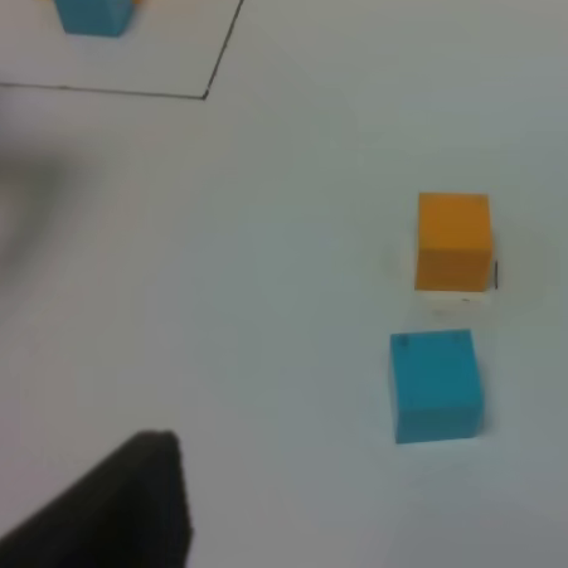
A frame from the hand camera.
1. Moving the orange block at (452, 239) which way, left or right, would make it less off-centre in the picture?
left
2. Someone sharing the camera's viewpoint is told to glance toward the blue block at (433, 384). With 12 o'clock straight ahead, should they glance nearer 9 o'clock or 3 o'clock?
3 o'clock
